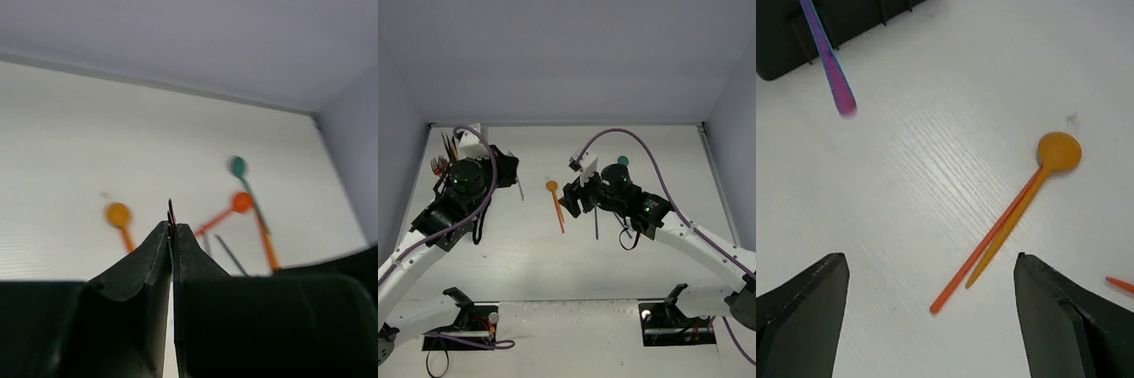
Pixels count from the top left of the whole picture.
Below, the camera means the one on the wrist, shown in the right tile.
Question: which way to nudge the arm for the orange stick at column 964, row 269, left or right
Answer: right

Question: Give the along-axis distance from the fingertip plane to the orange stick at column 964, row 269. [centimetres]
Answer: 12.1 cm

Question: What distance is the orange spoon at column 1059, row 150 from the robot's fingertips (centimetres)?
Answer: 29.3 cm

